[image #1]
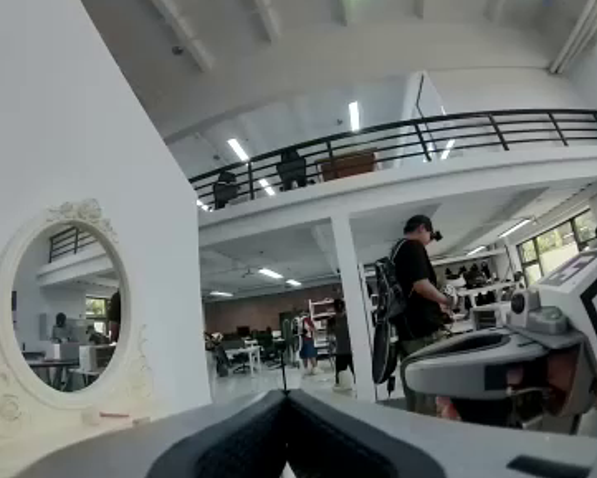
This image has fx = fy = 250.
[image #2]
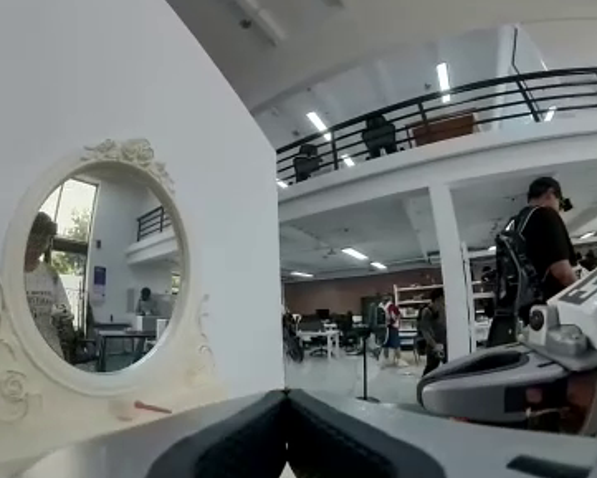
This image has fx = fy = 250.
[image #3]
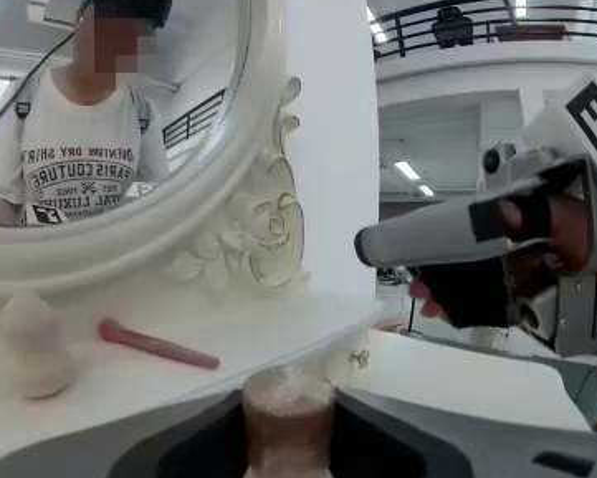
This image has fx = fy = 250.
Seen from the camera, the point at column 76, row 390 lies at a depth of 10cm.
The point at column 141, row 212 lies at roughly 19cm from the camera.
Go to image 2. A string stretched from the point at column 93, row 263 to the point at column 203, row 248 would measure 37cm.
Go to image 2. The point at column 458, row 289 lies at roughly 227cm from the camera.
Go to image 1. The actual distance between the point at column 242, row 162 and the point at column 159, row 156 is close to 290cm.
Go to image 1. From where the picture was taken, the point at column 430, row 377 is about 15cm away.
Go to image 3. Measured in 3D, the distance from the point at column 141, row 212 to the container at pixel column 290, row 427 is 20cm.
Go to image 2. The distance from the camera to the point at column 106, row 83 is 59cm.
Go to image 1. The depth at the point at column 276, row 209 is 351cm.
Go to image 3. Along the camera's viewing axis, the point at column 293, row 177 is 37cm out.
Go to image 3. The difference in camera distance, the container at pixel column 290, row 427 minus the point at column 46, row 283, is -5cm.
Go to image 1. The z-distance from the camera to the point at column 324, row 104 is 501cm.
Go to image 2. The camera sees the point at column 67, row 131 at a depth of 49cm.
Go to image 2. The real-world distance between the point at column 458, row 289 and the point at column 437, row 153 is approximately 152cm.
